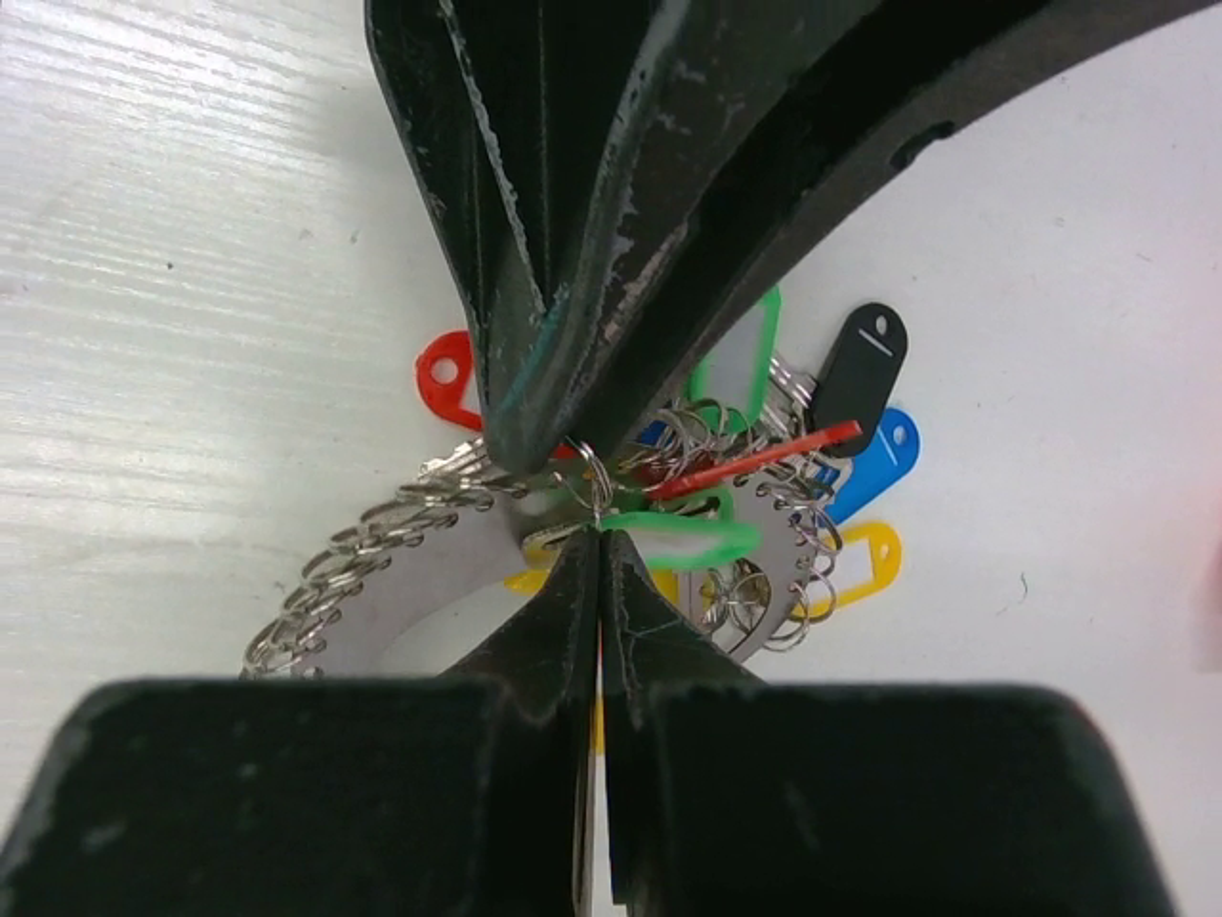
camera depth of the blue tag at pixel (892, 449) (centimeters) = 22.5
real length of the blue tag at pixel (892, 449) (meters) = 0.036
